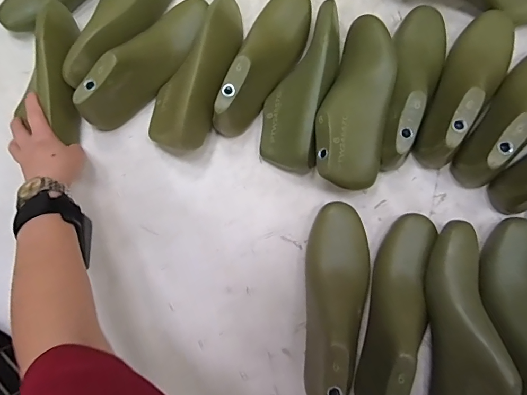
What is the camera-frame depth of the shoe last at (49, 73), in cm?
51.8
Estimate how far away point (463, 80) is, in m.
0.444
